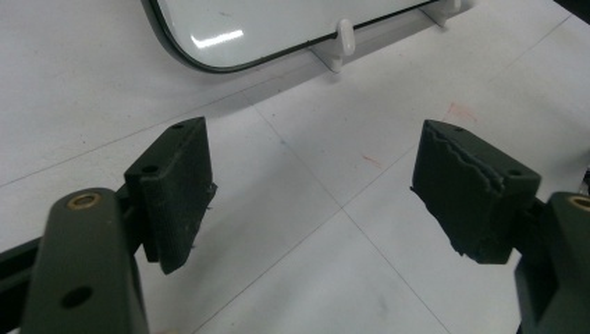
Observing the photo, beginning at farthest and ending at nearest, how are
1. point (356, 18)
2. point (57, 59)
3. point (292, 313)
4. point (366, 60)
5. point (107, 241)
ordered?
point (366, 60) > point (356, 18) > point (57, 59) > point (292, 313) > point (107, 241)

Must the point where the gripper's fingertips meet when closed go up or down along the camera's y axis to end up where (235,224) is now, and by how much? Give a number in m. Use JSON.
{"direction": "down", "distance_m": 0.032}

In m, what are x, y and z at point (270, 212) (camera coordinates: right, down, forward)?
(-0.012, 0.023, 0.152)

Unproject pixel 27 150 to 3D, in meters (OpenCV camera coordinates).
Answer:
(-0.119, -0.007, 0.133)

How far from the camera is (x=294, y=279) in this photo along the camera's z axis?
0.139 metres

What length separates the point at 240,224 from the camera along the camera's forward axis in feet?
0.474

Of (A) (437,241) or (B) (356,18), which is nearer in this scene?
(A) (437,241)

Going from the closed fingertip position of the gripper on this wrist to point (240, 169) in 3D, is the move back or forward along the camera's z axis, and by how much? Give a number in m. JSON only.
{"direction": "forward", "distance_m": 0.052}

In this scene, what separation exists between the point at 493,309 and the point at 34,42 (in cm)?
28.6

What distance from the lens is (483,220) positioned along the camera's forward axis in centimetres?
7.7

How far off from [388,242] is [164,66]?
16.4 cm

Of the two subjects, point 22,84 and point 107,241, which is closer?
point 107,241

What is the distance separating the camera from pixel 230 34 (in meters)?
0.150

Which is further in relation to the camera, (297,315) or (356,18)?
(356,18)

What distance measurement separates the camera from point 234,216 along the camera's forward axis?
14.6 centimetres

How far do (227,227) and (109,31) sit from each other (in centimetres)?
14.1

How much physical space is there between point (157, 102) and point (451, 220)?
0.500ft

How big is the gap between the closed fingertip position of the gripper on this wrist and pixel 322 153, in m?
0.074

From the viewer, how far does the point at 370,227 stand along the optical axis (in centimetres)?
16.5

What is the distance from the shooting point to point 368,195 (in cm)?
17.6

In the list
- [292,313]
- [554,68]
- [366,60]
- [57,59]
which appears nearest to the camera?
[292,313]

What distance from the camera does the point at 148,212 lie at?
76 millimetres

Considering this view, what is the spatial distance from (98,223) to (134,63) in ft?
0.459

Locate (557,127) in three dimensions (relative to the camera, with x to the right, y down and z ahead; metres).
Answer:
(0.246, -0.038, 0.281)

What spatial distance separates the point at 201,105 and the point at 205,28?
0.045 m

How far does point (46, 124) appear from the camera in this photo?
0.141 meters

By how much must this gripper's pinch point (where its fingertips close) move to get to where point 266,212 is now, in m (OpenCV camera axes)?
(-0.019, 0.027, 0.044)
